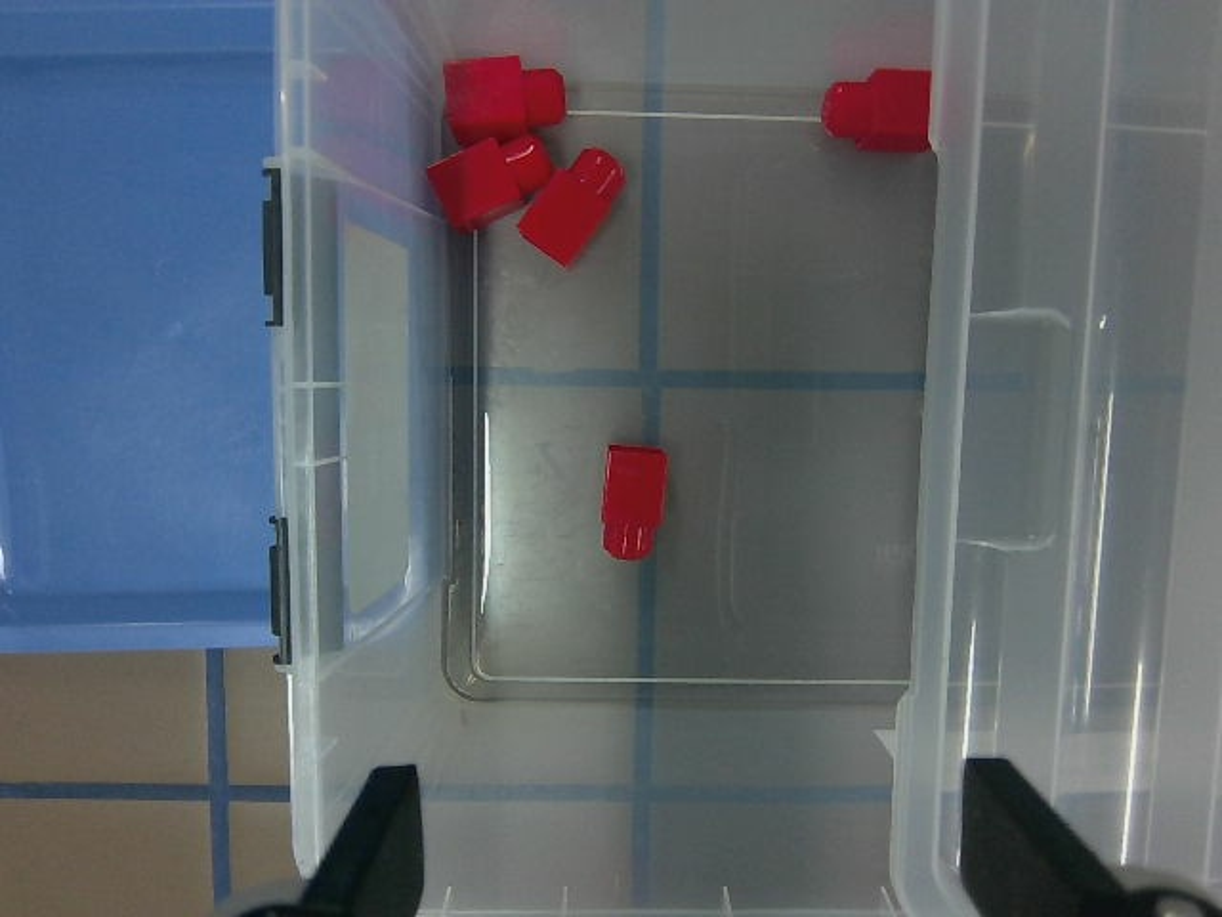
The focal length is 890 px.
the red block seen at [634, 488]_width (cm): 3.0
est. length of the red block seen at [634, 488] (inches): 2.3
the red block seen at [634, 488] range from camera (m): 0.443
